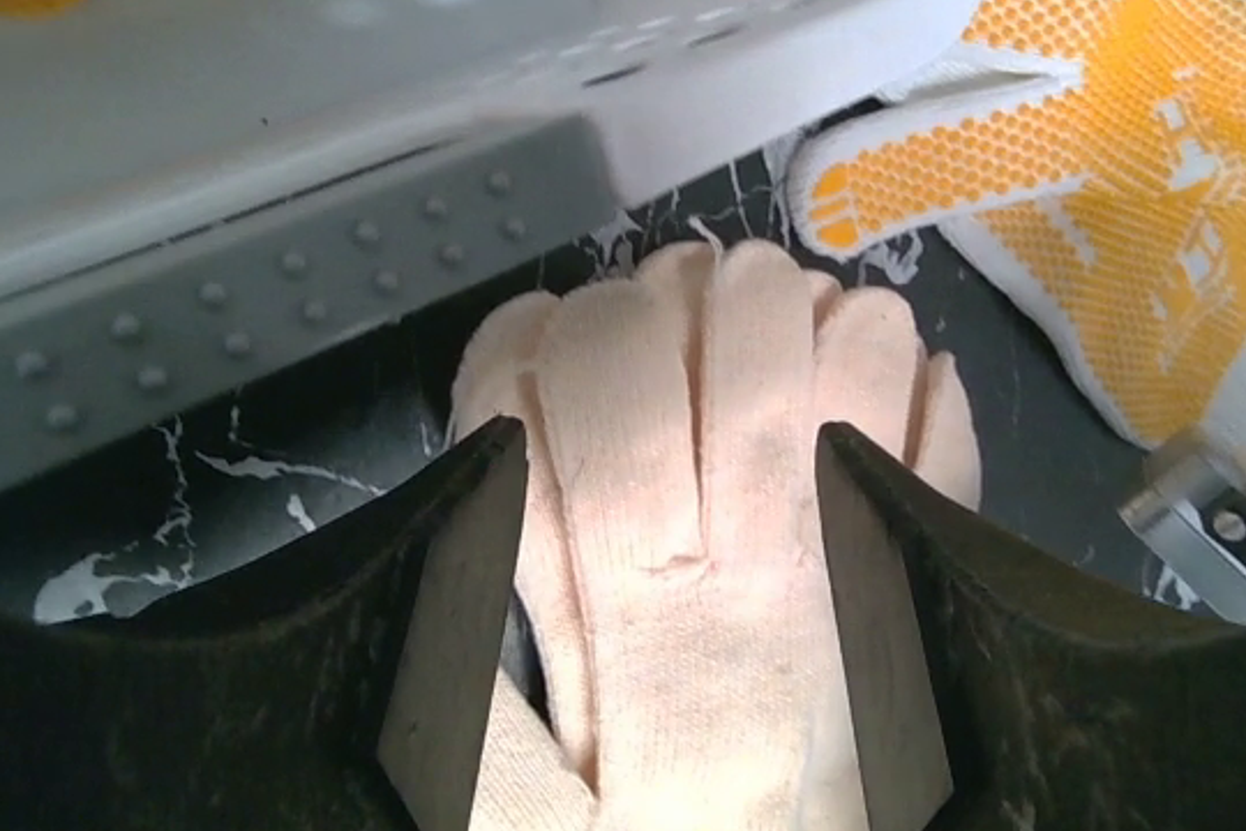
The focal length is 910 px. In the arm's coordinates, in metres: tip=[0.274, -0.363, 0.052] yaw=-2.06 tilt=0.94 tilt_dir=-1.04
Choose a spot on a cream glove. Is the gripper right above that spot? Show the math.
Cream glove: at (674, 391)
Going straight down, the gripper lands at: (596, 416)
Offset right in the image ≈ 0.017 m
Offset up in the image ≈ 0.004 m
Image right, in the arm's axes = (cos(yaw), sin(yaw)) = (cos(-2.06), sin(-2.06)) = (-0.470, -0.883)
Image up, in the arm's axes = (-sin(yaw), cos(yaw)) = (0.883, -0.470)
Move = offset right × image right + offset up × image up = 0.017 × (-0.470, -0.883) + 0.004 × (0.883, -0.470) = (-0.004, -0.017) m
Goal = tip + move = (0.274, -0.363) + (-0.004, -0.017) = (0.270, -0.380) m
Length of the move = √((-0.004)² + (-0.017)²) = 0.017 m
Lined up (within 0.02 m)? 0.017 < 0.02, so yes
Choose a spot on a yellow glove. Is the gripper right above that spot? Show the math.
Yellow glove: at (1124, 123)
Going straight down, the gripper lands at: (596, 416)
Offset right in the image ≈ 0.148 m
Offset up in the image ≈ 0.063 m
Image right, in the arm's axes = (cos(yaw), sin(yaw)) = (cos(-2.06), sin(-2.06)) = (-0.470, -0.883)
Image up, in the arm's axes = (-sin(yaw), cos(yaw)) = (0.883, -0.470)
Move = offset right × image right + offset up × image up = 0.148 × (-0.470, -0.883) + 0.063 × (0.883, -0.470) = (-0.014, -0.160) m
Goal = tip + move = (0.274, -0.363) + (-0.014, -0.160) = (0.260, -0.523) m
Length of the move = √((-0.014)² + (-0.160)²) = 0.161 m
Lined up (within 0.02 m)? 0.161 ≥ 0.02, so no
